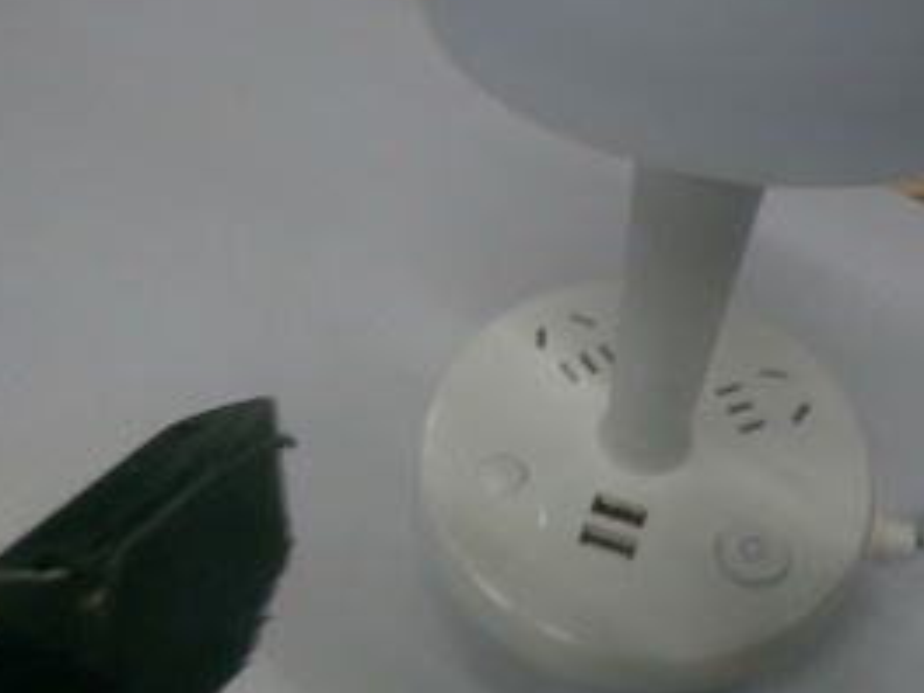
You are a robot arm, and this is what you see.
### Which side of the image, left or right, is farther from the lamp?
left

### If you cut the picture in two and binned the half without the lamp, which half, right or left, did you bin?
left

